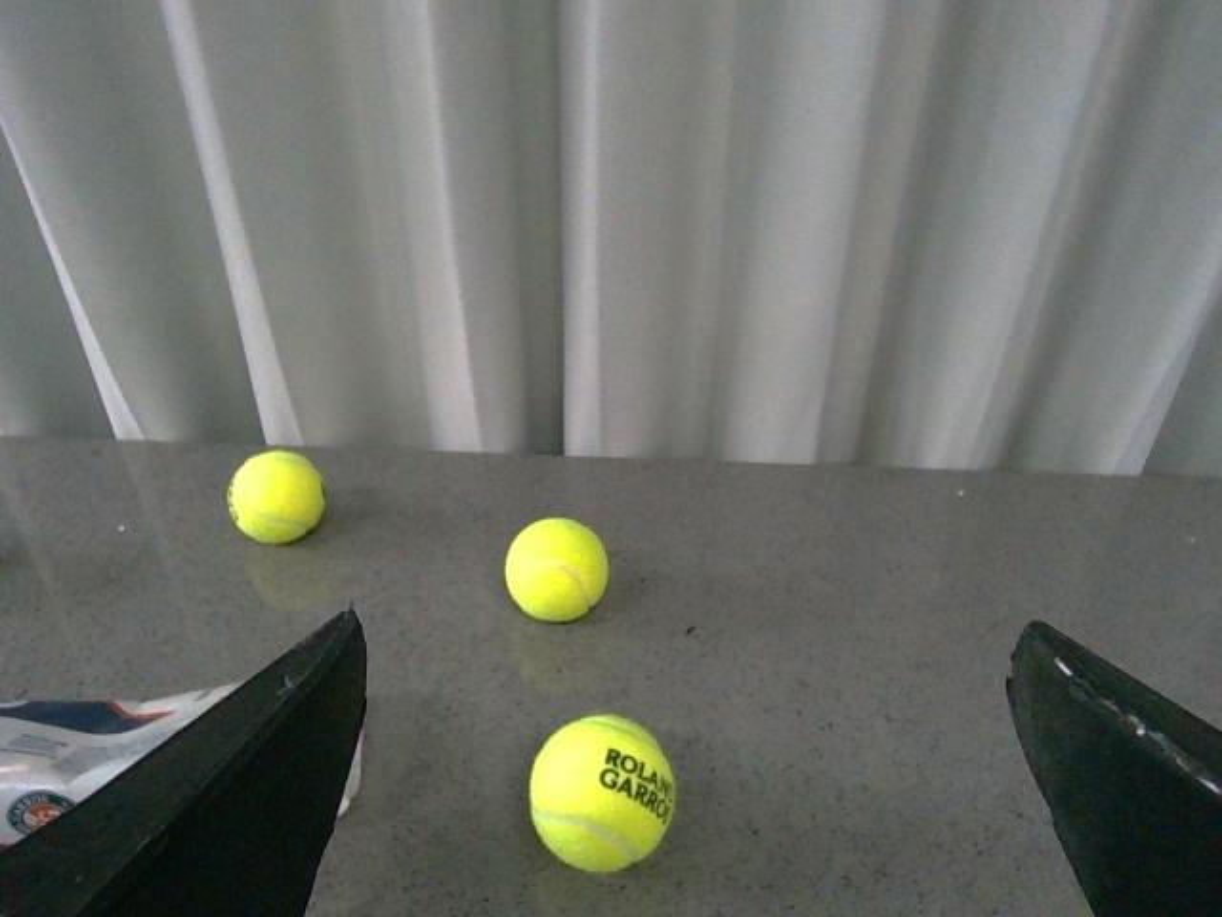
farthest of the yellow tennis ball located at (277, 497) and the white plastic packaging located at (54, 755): the yellow tennis ball
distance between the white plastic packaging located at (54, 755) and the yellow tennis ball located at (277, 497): 0.242 meters
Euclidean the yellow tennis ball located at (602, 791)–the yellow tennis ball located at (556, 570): 0.168 meters
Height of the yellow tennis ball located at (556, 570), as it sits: 0.065 meters
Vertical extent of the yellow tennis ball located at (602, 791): 0.066 meters
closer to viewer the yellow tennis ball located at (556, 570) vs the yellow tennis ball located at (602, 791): the yellow tennis ball located at (602, 791)
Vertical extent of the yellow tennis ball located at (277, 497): 0.063 meters
